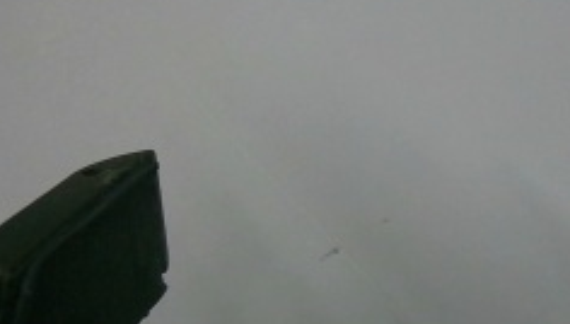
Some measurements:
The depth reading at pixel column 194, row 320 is 15 centimetres.
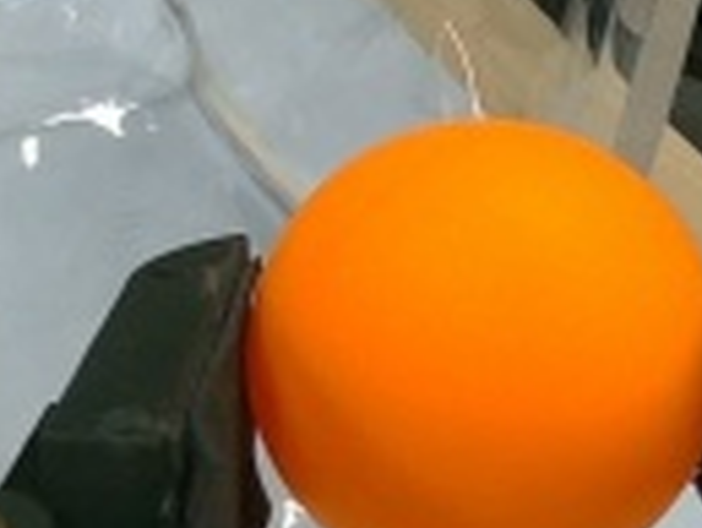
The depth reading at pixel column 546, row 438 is 8 centimetres.
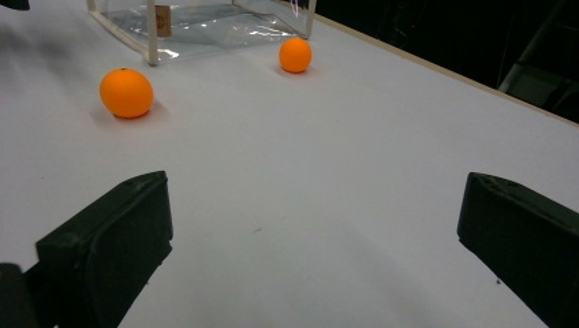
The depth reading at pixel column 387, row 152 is 27 centimetres.
